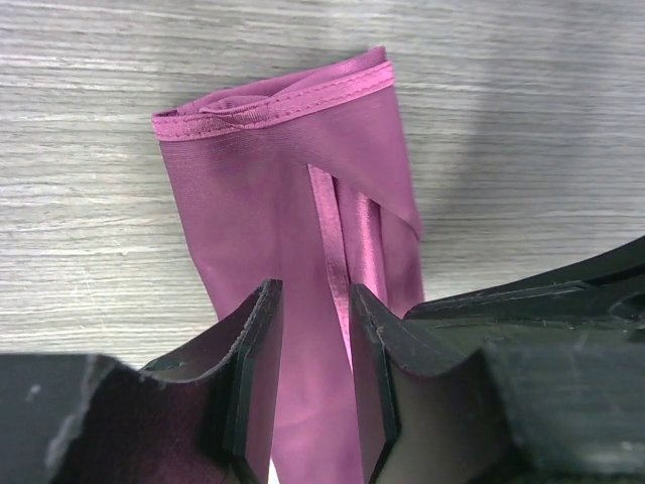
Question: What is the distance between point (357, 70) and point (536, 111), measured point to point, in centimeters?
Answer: 8.6 cm

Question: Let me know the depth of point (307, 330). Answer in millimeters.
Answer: 166 mm

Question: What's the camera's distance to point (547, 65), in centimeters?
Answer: 15.9 cm

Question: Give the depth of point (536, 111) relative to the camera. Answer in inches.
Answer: 6.5 in

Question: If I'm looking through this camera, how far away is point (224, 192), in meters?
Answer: 0.140 m

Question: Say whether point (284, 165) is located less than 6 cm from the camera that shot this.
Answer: No

